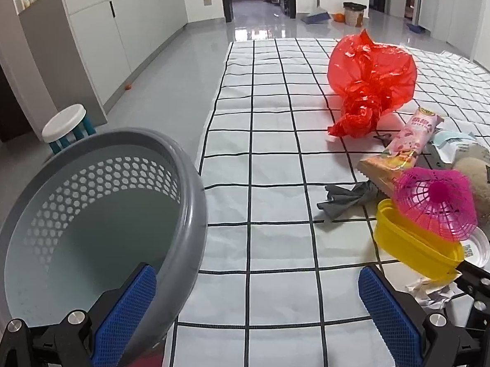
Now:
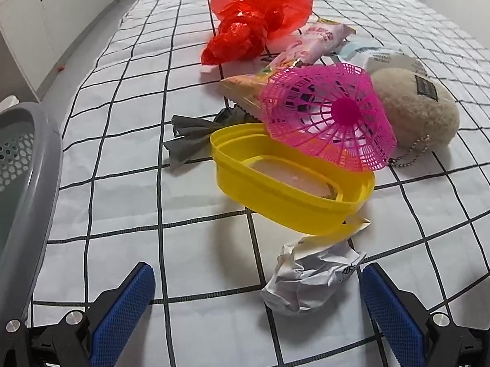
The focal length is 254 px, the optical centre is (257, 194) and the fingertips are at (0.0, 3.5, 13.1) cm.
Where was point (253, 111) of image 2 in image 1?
[384, 189]
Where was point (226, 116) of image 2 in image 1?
[363, 188]
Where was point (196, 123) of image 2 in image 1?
[342, 191]
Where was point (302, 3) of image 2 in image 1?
[405, 90]
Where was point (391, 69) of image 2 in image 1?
[470, 159]
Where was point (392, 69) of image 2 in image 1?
[470, 159]
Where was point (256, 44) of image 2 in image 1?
[373, 124]
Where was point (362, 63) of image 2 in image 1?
[452, 153]
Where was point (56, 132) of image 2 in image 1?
[196, 170]
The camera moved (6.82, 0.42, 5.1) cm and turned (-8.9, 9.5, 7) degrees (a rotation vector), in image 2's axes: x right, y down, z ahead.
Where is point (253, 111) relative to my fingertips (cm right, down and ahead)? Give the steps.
Match in image 1: (384, 189)
Lens distortion: too large to triangulate
Estimated depth: about 13.9 cm
Right of the camera: about -0.3 cm
Down from the camera: about -4.7 cm
Offset = (right, down, depth) - fingertips = (-0.3, -4.7, 13.9) - (0.0, 3.5, 13.1) = (-0.3, -8.2, 0.8) cm
If I closed now, would that point be between the fingertips? no
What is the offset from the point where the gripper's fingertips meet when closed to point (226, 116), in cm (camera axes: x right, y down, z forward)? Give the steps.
Match in image 1: (363, 188)
Lens distortion: too large to triangulate
Estimated depth: about 14.9 cm
Right of the camera: about -1.9 cm
Down from the camera: about -4.8 cm
Offset = (right, down, depth) - fingertips = (-1.9, -4.8, 14.9) - (0.0, 3.5, 13.1) = (-1.9, -8.3, 1.8) cm
If I closed now, would that point be between the fingertips? no
